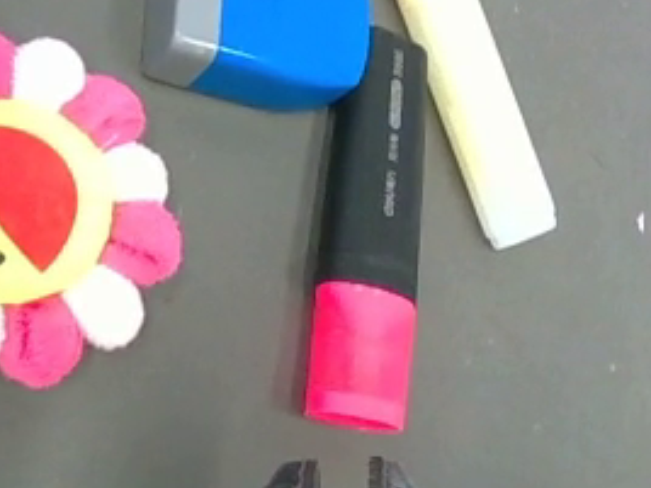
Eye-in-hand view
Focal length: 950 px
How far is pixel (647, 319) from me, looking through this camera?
302 millimetres.
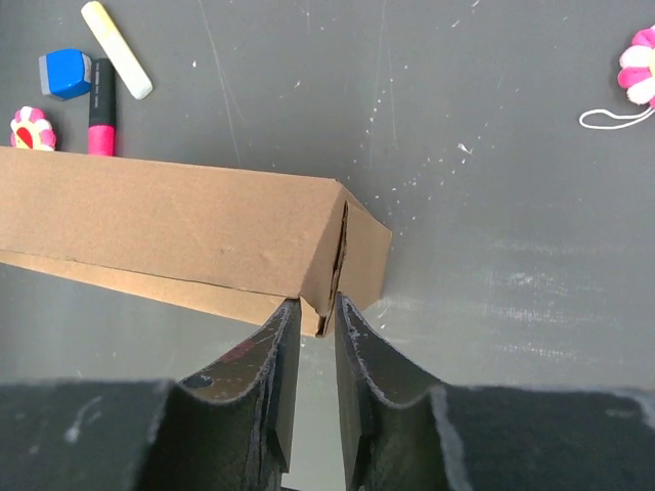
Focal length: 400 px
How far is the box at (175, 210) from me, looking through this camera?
181 millimetres.
